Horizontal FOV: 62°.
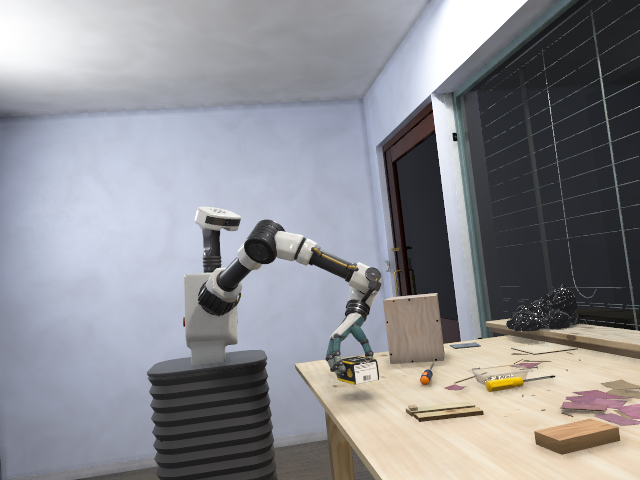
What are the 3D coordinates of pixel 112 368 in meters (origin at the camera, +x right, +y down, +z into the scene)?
(-1.483, 0.919, 3.828)

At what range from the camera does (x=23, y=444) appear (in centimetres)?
369.7

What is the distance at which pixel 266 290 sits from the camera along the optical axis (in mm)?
4045

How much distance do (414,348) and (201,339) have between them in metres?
0.700

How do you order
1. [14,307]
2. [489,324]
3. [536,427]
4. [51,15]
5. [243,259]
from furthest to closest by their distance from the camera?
[14,307], [51,15], [489,324], [243,259], [536,427]

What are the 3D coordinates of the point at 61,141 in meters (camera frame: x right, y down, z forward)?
(-1.882, -0.717, 3.898)

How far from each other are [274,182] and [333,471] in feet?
8.642

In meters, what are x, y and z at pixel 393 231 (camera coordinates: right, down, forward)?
(0.548, -0.063, 3.992)

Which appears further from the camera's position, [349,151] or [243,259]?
[349,151]

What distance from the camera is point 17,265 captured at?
378.4 centimetres

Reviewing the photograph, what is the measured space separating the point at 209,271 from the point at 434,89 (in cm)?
169.2

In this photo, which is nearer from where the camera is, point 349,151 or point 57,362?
point 57,362

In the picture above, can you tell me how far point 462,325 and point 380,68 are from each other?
6.144 feet

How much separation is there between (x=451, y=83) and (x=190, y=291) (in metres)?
1.803

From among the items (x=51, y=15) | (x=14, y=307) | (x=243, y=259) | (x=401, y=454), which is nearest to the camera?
(x=401, y=454)

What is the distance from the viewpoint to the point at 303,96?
409.5cm

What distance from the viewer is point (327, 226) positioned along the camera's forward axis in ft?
13.643

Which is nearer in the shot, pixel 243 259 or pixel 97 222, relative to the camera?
pixel 243 259

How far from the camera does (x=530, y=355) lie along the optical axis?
1645mm

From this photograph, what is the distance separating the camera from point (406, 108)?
3.321m

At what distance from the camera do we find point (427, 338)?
5.643 feet

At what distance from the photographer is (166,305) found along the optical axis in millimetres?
3921

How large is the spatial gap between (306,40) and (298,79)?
24.02 inches
